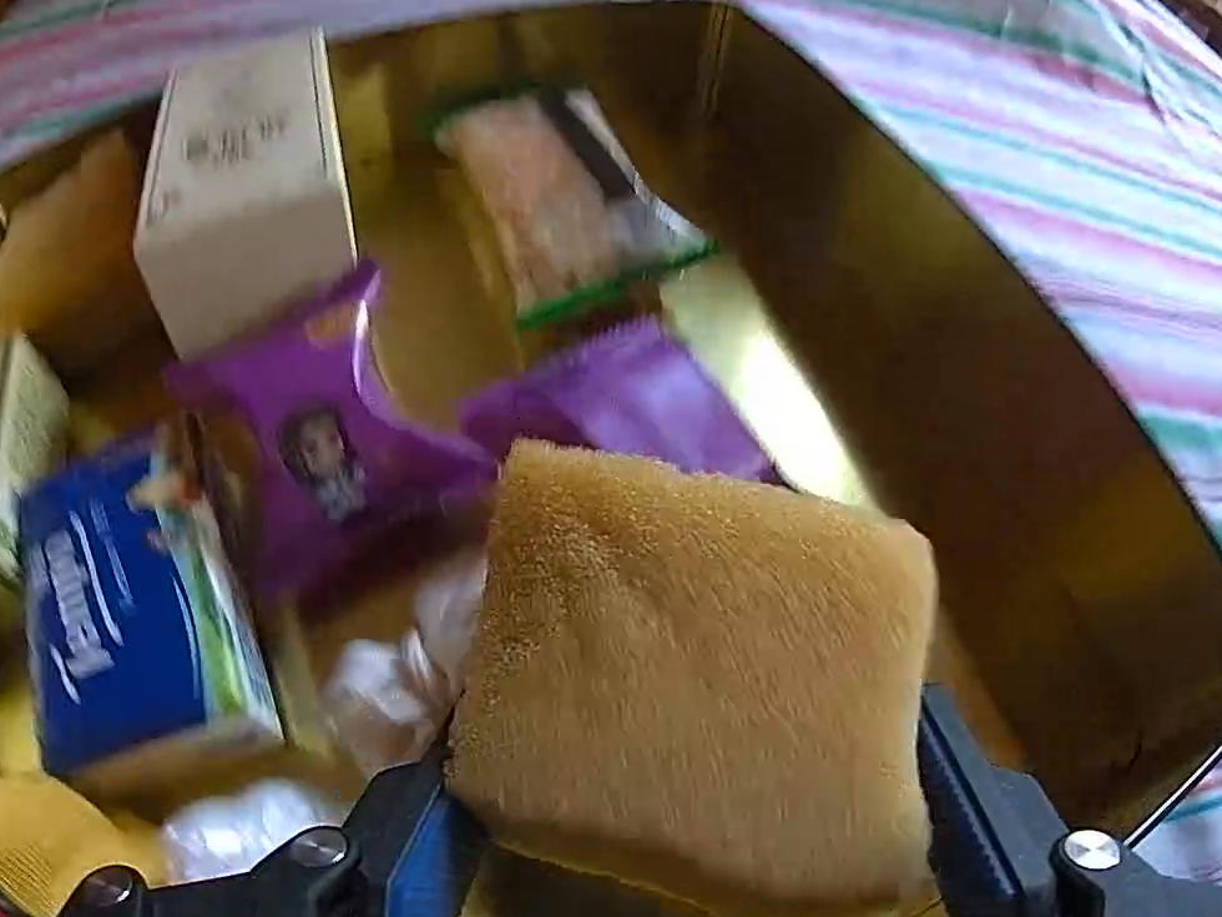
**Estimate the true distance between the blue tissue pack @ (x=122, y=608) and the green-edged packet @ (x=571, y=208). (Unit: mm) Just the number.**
145

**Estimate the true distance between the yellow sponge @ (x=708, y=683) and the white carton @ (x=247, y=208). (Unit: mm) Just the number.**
140

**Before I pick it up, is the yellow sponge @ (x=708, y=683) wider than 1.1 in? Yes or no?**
Yes.

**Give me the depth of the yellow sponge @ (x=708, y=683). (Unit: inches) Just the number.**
3.6

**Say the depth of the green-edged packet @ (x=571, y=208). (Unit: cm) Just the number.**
19.1

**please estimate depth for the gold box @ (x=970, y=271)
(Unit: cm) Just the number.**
18.6

